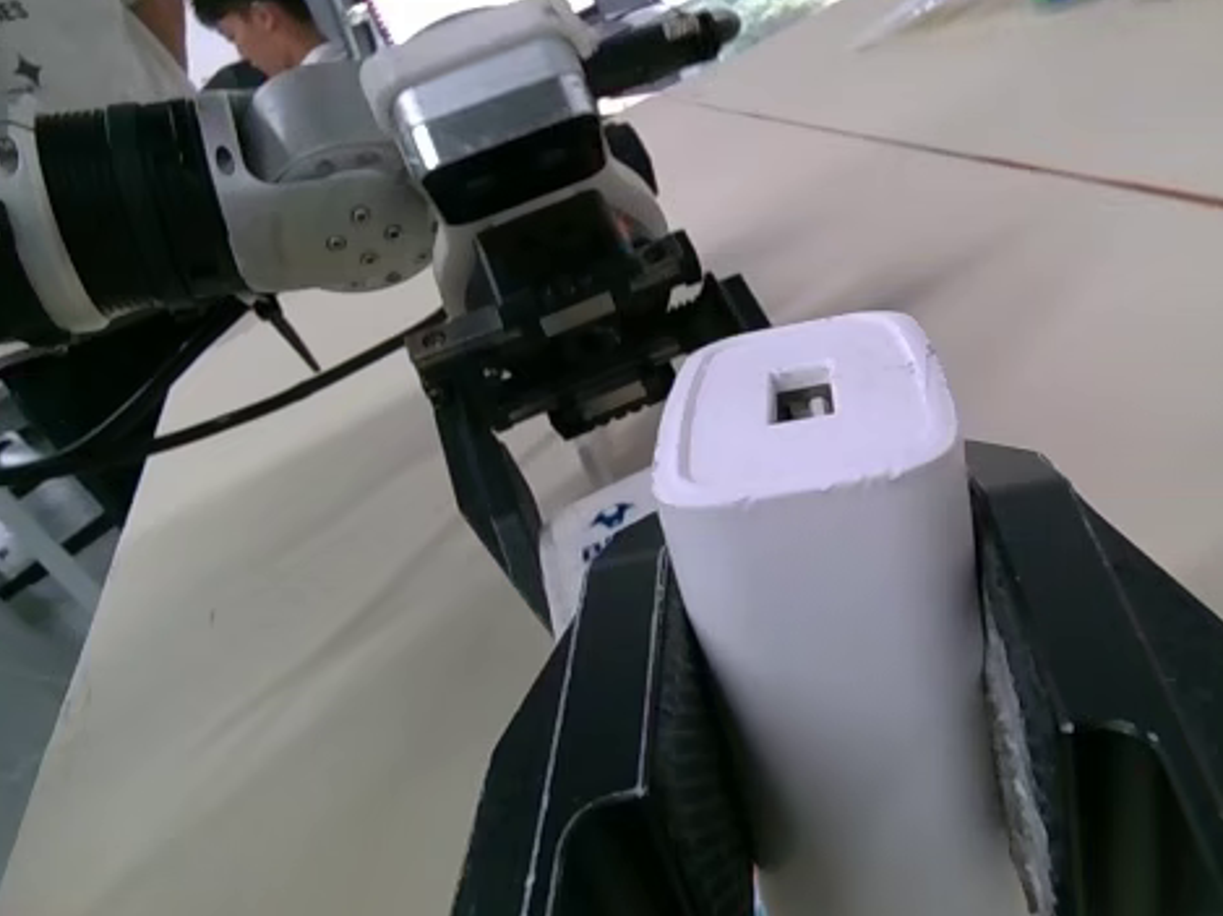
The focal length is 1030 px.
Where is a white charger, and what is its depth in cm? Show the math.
Pixel: (835, 622)
Endpoints: (716, 674), (982, 622)
Apparent span = √((982 - 716)² + (674 - 622)²) = 271 px
True span ≈ 1.9 cm
Depth = focal length × true span / apparent span = 1030 × 1.9 / 271 = 7.2 cm
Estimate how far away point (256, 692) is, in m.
0.296
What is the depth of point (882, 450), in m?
0.070
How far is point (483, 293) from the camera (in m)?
0.258
